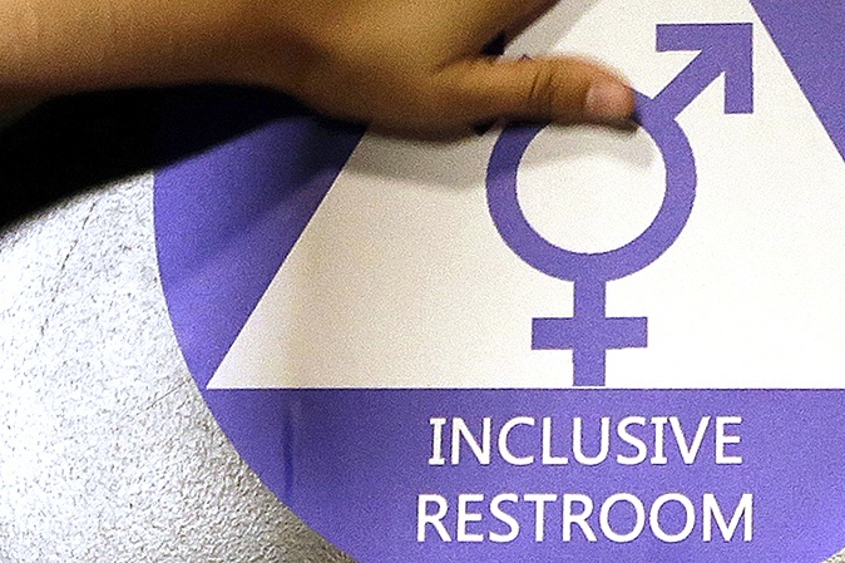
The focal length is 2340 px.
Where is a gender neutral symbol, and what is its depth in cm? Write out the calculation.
Position in the image: (663, 226)
Opposite edges: (534, 349), (724, 24)
Size in the image = √((724 − 534)² + (349 − 24)²) = 376 px
Actual size ≈ 12.8 cm
Depth = focal length × actual size / size in the image = 2340 × 12.8 / 376 = 79.7 cm
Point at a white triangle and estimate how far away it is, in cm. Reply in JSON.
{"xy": [601, 191], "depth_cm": 80.2}
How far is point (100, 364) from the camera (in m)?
0.814
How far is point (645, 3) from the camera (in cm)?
81.2
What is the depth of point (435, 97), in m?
0.794
